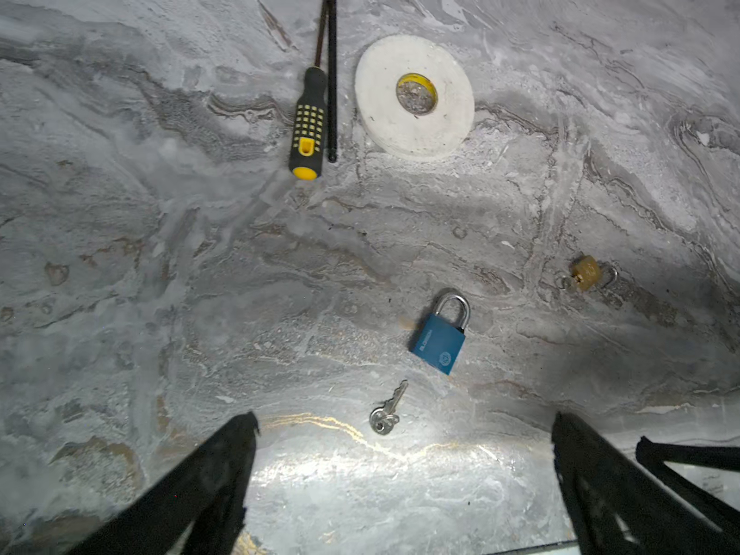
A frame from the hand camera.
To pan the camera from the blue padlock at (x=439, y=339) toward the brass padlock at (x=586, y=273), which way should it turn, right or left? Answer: right
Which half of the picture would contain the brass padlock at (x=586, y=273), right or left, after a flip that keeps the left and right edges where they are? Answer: right
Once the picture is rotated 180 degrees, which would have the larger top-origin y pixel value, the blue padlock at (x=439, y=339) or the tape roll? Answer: the tape roll
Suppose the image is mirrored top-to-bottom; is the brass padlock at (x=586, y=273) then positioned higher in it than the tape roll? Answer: yes
